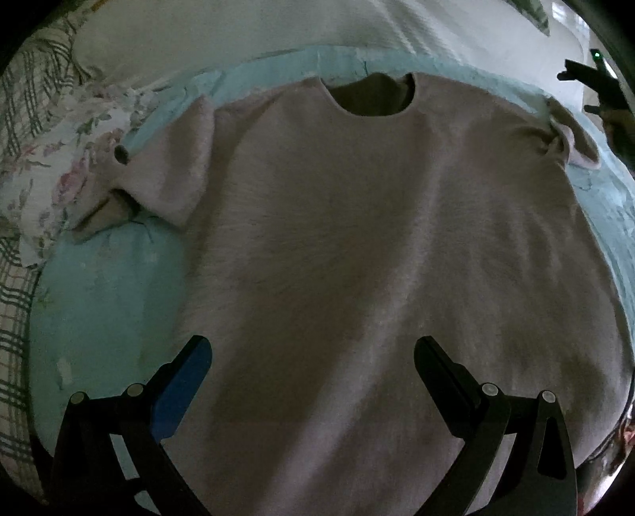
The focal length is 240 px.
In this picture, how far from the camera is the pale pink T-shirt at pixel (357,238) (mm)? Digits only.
172
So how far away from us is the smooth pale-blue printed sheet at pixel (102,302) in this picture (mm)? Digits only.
192
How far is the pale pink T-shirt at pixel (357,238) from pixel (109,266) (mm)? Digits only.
270
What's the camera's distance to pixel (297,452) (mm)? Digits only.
110
